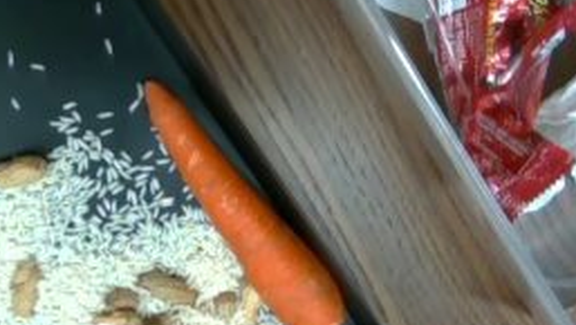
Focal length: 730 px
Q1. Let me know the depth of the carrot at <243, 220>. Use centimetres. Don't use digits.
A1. Thirty-one centimetres.

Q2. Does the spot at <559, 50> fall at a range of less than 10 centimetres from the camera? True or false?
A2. False.

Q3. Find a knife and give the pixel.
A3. Knife not found.

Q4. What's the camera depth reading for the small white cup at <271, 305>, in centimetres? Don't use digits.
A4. Not in the image.

